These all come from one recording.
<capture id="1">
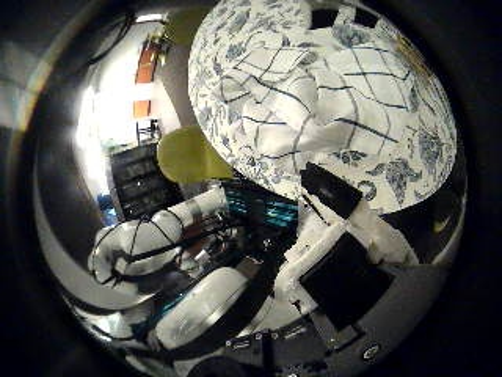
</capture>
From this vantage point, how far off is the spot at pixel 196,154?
92.9 centimetres
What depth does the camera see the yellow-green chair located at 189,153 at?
88.1 centimetres
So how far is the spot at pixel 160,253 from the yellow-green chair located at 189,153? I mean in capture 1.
81.5 centimetres
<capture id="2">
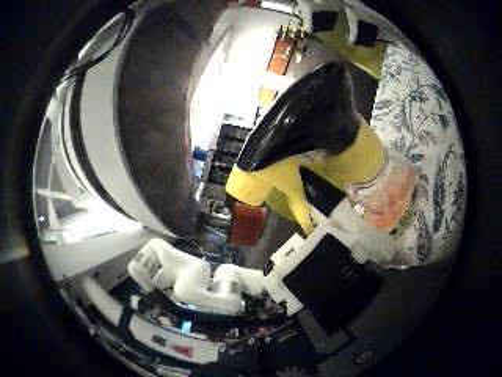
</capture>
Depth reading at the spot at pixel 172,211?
279.3 centimetres
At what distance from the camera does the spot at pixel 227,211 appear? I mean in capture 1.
59.1 centimetres
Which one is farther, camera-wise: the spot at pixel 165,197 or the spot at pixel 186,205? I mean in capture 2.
the spot at pixel 186,205
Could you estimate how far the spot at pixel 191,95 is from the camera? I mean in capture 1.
36.3 centimetres
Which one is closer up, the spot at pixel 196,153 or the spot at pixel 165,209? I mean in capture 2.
the spot at pixel 165,209
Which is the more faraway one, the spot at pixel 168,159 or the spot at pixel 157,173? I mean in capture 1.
the spot at pixel 157,173
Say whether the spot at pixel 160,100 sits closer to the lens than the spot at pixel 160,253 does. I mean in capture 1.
no
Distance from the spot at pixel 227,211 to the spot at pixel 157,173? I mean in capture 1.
370.4 centimetres
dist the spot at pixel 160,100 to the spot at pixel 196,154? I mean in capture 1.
368.6 centimetres
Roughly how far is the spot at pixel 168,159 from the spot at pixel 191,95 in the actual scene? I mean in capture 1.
61.0 centimetres
